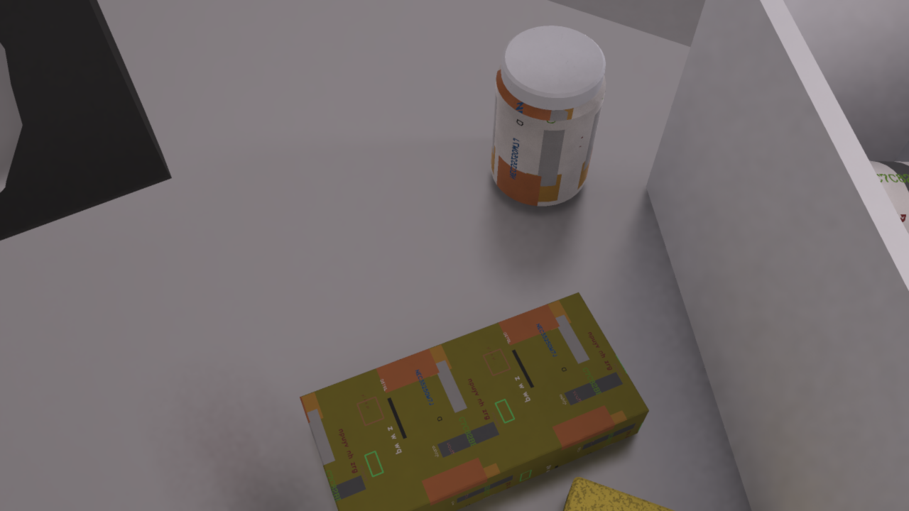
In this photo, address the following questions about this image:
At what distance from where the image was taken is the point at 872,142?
23.23 inches

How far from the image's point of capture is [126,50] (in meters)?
0.70

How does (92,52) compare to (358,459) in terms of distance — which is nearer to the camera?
(92,52)

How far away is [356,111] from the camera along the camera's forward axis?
0.67 m

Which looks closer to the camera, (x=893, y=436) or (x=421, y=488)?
(x=893, y=436)

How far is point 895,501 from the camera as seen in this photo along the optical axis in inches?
13.16

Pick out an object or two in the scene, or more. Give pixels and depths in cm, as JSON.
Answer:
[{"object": "box", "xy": [474, 413], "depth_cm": 47.6}]

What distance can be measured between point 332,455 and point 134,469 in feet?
0.44

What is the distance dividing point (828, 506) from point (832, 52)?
28.3cm

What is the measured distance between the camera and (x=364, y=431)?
469 mm

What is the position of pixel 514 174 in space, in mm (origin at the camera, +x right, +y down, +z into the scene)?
(44, -59, 583)

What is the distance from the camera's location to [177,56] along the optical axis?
70.2 cm

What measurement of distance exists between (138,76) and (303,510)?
41.2 centimetres

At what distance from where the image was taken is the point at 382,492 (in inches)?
17.69

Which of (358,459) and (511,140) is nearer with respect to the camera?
(358,459)

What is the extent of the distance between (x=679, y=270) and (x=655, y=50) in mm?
239

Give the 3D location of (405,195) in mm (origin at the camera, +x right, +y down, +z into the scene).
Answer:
(-38, -46, 616)

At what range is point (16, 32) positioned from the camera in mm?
147
